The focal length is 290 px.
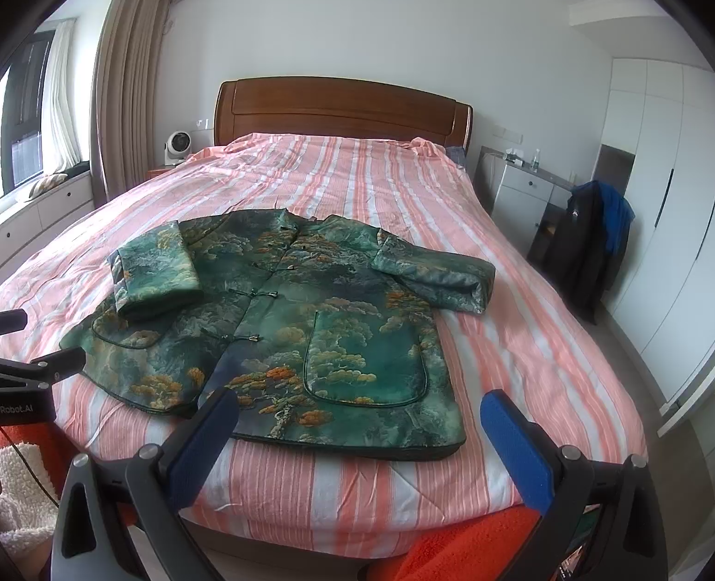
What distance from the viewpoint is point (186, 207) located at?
2.357 ft

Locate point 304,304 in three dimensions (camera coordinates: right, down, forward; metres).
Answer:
(-0.077, 0.019, 0.404)

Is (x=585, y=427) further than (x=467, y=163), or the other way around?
(x=467, y=163)

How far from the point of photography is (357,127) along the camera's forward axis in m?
1.69

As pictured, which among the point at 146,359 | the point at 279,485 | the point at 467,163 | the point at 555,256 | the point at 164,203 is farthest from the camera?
the point at 467,163

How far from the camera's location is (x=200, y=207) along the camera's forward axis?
28.49 inches

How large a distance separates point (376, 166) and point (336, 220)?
3.212 ft

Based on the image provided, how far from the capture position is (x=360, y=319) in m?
0.39

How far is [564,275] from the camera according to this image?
1.39 m

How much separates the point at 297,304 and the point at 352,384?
6.19 inches

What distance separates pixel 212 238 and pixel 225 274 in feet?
0.48

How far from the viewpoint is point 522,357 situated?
1.328 feet

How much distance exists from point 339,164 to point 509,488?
152.1 cm

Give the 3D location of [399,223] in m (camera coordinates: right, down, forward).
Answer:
(0.121, -0.194, 0.800)

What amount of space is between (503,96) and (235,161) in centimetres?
197.3

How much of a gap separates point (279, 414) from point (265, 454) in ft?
0.14

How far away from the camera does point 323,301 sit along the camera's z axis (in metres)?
0.41

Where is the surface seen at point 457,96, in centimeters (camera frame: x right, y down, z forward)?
(73.4, -145.3, 165.1)

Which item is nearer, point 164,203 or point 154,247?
point 154,247

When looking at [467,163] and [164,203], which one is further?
[467,163]

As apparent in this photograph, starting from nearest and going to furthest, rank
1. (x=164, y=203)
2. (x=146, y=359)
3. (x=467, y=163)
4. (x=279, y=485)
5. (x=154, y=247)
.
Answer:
(x=279, y=485) < (x=146, y=359) < (x=154, y=247) < (x=164, y=203) < (x=467, y=163)

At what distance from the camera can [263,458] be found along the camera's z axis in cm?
21.9

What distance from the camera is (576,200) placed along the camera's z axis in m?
1.31
